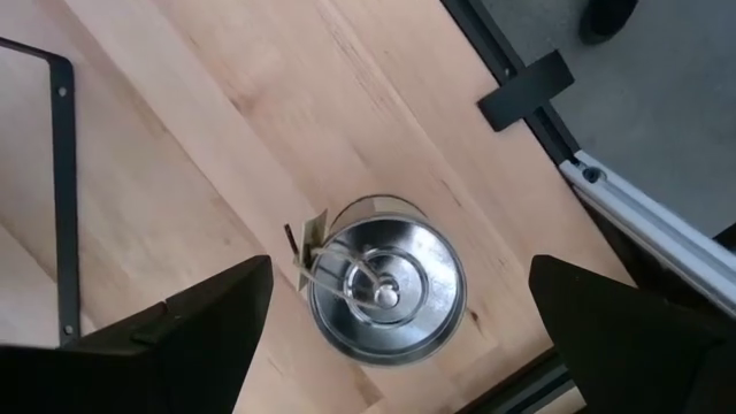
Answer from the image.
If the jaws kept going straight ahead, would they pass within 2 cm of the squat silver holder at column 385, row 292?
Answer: no
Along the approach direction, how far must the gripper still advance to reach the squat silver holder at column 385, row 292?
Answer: The approach-axis offset between the TCP and the squat silver holder at column 385, row 292 is 4.7 cm.
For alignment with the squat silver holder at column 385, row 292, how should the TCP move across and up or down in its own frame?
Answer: The sideways and vertical offset from the gripper's axis to the squat silver holder at column 385, row 292 is 0.4 cm left and 3.6 cm down.
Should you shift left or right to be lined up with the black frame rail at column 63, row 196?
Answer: Measured against the claw, the black frame rail at column 63, row 196 lies left.
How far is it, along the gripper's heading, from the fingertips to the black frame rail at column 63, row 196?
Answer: Looking down the gripper's axis, the fingertips are behind the black frame rail at column 63, row 196 by 15.2 cm.
